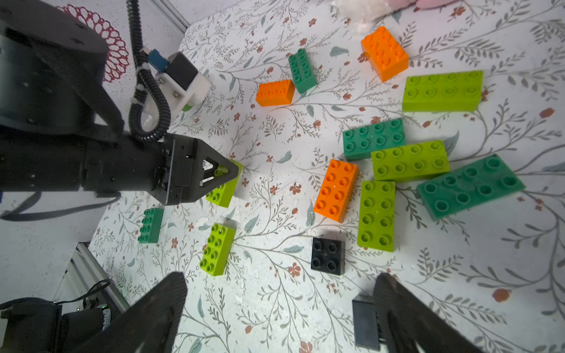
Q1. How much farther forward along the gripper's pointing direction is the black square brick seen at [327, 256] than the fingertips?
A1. About 3.5 in.

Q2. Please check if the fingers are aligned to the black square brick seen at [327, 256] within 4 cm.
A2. No.

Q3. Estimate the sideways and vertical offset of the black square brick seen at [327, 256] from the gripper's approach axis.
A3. 1.9 in to the right; 3.1 in down.

